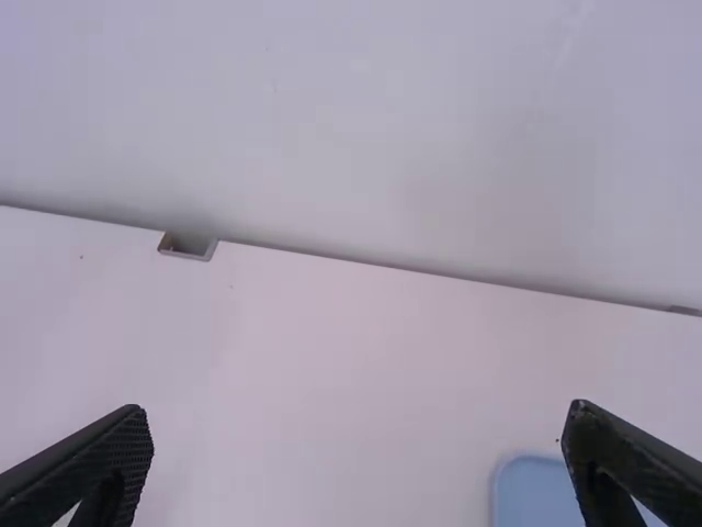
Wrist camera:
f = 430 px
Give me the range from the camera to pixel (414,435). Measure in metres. about 0.393 metres
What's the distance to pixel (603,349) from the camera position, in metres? about 0.452 metres
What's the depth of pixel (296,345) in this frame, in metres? about 0.437 metres
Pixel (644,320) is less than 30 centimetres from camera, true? no
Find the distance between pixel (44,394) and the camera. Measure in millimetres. about 396 millimetres
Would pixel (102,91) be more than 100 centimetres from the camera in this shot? no
